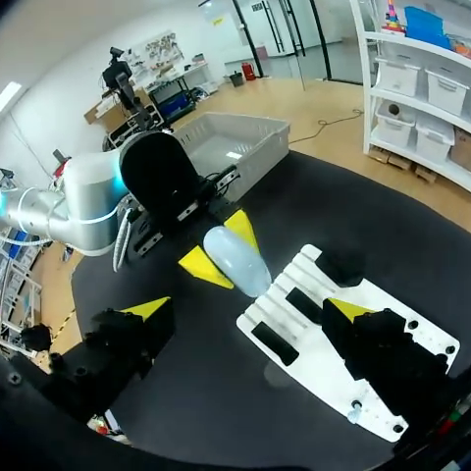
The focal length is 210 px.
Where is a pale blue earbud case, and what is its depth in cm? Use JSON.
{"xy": [237, 263], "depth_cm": 12.3}
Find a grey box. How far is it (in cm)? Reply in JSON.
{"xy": [225, 147], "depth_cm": 55.0}
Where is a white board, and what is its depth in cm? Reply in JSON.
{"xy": [318, 373], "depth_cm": 19.7}
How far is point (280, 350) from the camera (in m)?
0.211
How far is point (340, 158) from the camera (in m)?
1.488
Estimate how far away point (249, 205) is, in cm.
39.0
